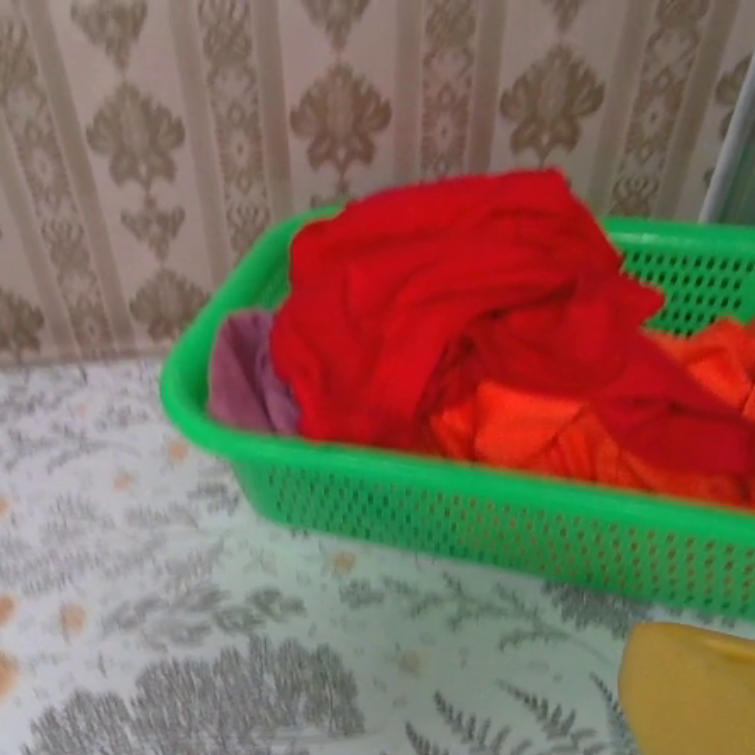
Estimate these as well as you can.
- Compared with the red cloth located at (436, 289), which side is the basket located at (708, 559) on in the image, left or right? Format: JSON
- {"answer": "right"}
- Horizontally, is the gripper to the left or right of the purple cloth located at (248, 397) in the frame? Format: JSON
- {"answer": "right"}
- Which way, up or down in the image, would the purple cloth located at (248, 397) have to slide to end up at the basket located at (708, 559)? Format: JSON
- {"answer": "down"}
